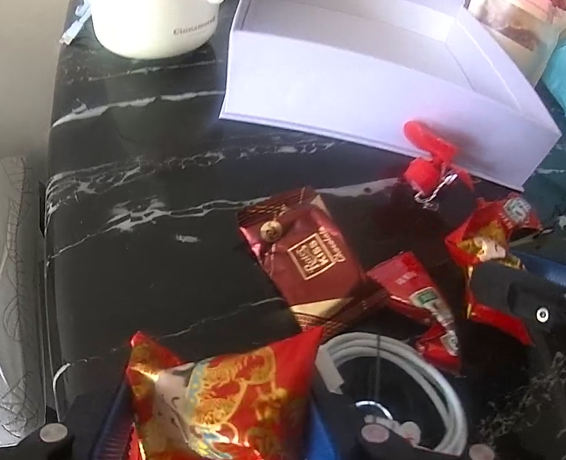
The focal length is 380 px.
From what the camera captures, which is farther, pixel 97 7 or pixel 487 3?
pixel 487 3

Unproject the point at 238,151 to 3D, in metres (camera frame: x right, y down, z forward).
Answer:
(-0.023, -0.043, 0.200)

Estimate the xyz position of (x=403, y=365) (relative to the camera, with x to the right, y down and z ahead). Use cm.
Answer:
(5.1, 5.4, 14.2)

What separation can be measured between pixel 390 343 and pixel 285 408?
78 millimetres

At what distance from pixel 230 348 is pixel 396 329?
0.241ft

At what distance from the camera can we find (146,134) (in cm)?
19.8

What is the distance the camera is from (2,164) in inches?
19.75

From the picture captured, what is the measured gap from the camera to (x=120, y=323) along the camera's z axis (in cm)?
13.6

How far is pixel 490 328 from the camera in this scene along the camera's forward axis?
0.548 feet

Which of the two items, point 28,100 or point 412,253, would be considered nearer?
point 412,253

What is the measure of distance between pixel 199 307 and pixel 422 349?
3.63 inches

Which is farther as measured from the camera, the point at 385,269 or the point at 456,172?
the point at 456,172

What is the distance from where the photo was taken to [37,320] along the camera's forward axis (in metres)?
0.425

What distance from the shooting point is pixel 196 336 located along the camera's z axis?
0.140 m

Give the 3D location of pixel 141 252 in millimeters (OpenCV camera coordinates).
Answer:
(-62, 10, 156)

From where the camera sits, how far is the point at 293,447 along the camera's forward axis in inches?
3.36

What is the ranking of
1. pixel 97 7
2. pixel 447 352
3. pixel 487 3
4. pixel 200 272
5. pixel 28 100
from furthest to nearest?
pixel 28 100, pixel 487 3, pixel 97 7, pixel 200 272, pixel 447 352

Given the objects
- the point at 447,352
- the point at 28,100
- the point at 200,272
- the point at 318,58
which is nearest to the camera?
the point at 447,352

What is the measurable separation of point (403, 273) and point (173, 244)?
10.4cm

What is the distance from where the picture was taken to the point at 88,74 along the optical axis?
0.743 ft

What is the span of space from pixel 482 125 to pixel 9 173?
64.5 cm

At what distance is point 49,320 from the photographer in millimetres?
135

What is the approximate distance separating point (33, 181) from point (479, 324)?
65.3 cm
